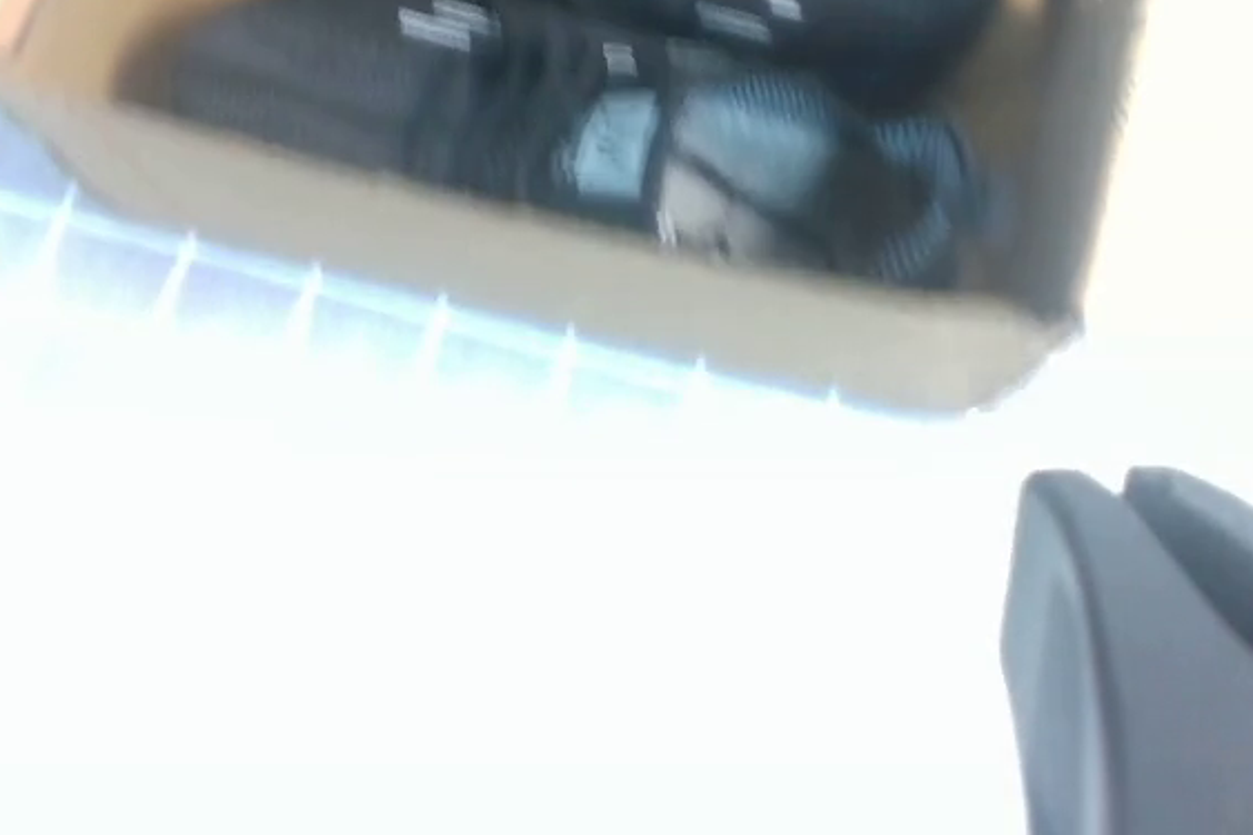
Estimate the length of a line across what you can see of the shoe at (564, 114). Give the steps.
Physical size ≈ 26.0 cm
Endpoints: (201, 21), (973, 219)
Apparent size = sqrt((973 - 201)^2 + (219 - 21)^2) = 797 px
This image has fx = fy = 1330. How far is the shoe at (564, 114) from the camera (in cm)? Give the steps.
Distance = focal length * physical size / apparent size = 1330 * 26.0 / 797 = 43.4 cm
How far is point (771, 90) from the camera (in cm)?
44.6
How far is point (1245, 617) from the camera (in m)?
0.092
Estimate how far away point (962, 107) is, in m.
0.494
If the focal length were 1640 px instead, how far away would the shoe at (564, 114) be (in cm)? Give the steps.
Distance = focal length * physical size / apparent size = 1640 * 26.0 / 797 = 53.5 cm
